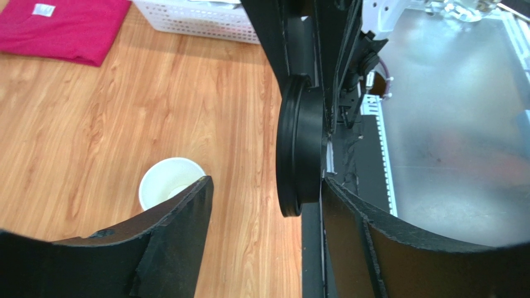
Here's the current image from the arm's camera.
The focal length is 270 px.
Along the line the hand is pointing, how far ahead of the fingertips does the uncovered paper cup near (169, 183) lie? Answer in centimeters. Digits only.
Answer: 14.2
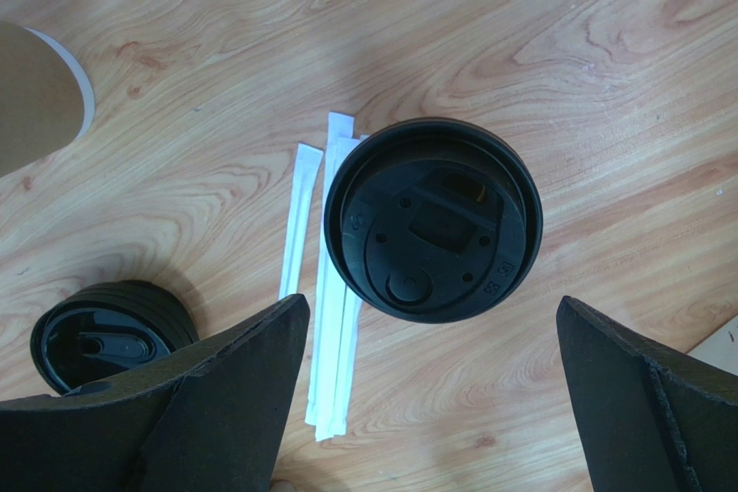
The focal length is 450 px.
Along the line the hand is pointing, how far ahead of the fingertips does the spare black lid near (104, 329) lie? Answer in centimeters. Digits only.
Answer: 6.0
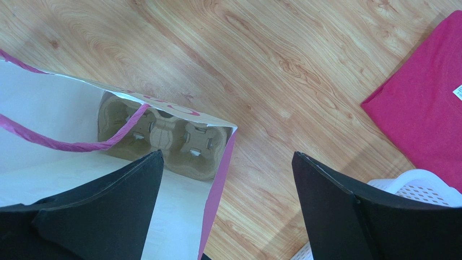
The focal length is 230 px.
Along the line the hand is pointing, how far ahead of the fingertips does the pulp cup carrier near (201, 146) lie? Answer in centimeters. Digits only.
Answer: 15.6
